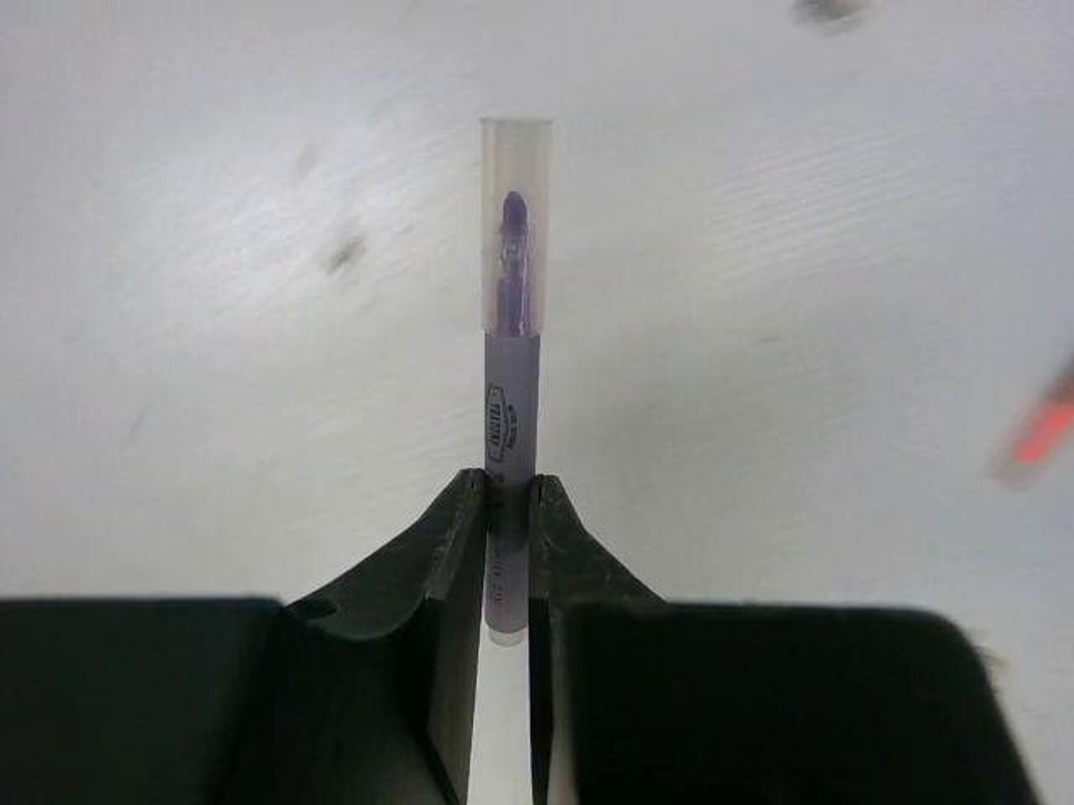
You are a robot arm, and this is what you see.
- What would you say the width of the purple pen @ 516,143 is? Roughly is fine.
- 1cm
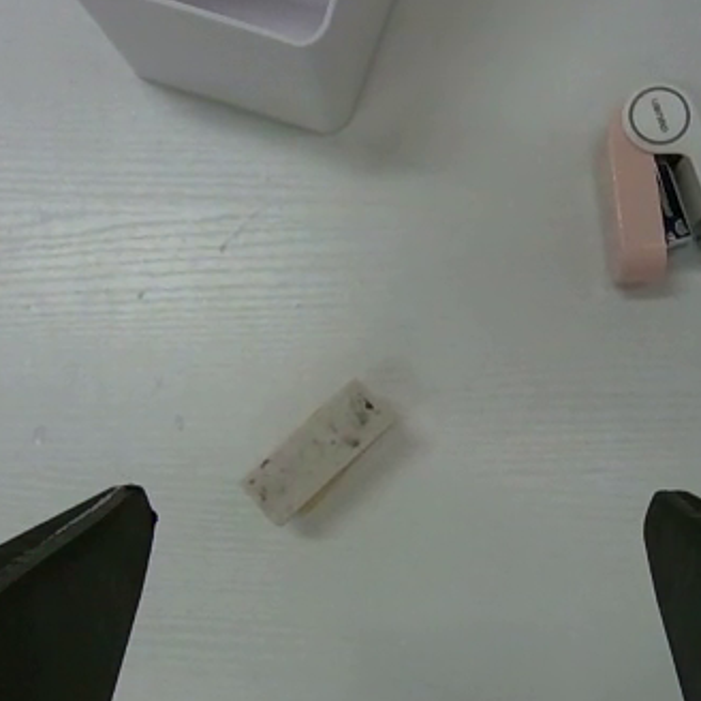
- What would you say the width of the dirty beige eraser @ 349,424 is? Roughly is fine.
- 2cm
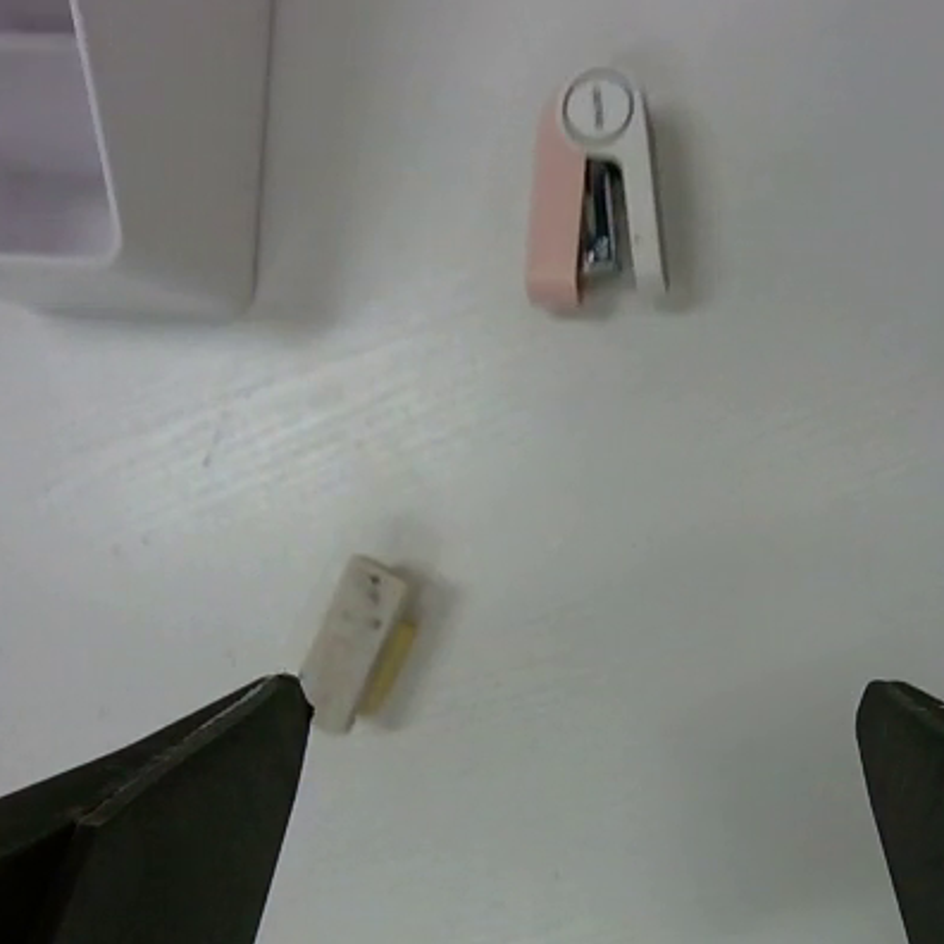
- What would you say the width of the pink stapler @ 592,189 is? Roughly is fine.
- 4cm
